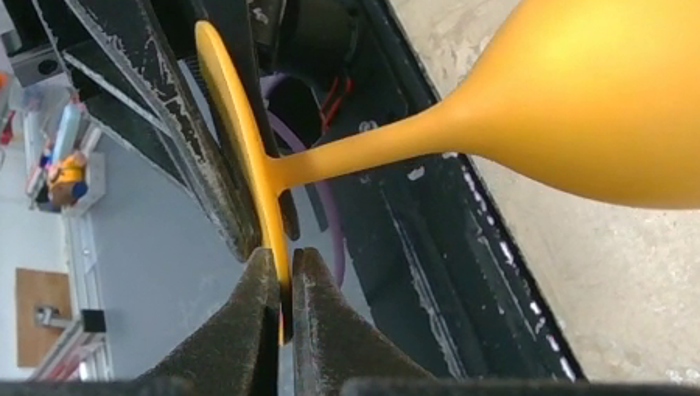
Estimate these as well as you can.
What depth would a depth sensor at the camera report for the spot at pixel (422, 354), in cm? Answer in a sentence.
The spot at pixel (422, 354) lies at roughly 41.8 cm from the camera.

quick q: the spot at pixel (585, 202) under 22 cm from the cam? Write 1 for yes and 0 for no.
0

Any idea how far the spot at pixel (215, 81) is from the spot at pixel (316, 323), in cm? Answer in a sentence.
From the spot at pixel (215, 81) to the spot at pixel (316, 323) it is 8.0 cm.

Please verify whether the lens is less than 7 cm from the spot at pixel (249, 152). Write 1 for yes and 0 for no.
0

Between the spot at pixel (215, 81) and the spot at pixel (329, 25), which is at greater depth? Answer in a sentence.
In terms of distance to the camera, between the spot at pixel (215, 81) and the spot at pixel (329, 25) the larger belongs to the spot at pixel (329, 25).

